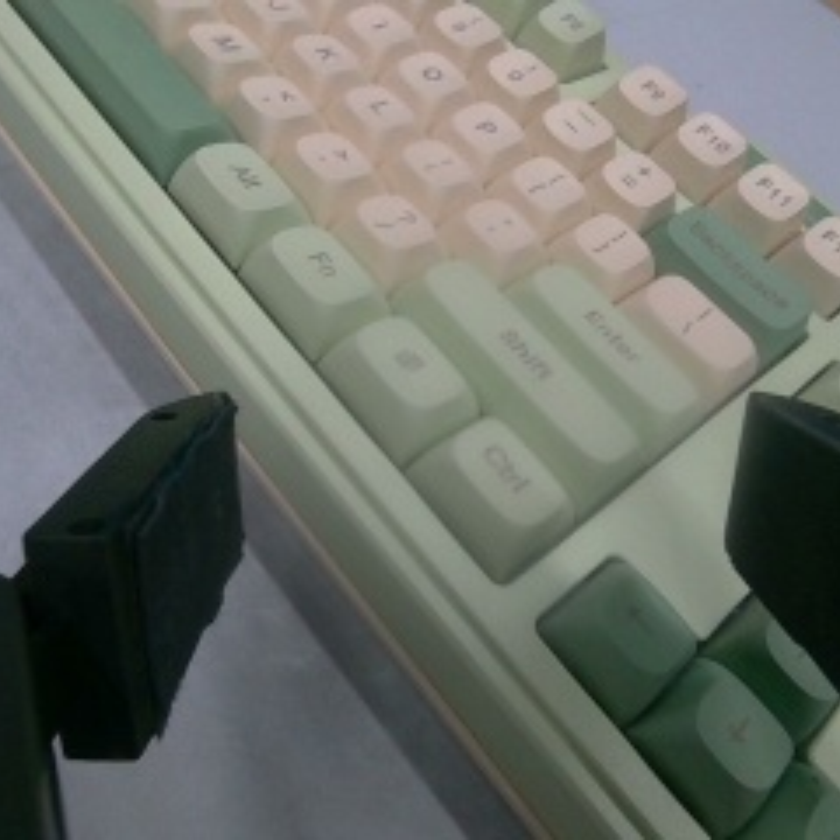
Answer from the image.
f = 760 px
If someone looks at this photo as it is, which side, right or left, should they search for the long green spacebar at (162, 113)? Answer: Left
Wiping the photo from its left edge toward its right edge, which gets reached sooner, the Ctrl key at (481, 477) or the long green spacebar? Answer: The long green spacebar
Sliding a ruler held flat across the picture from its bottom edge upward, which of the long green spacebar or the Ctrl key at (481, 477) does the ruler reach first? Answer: The Ctrl key
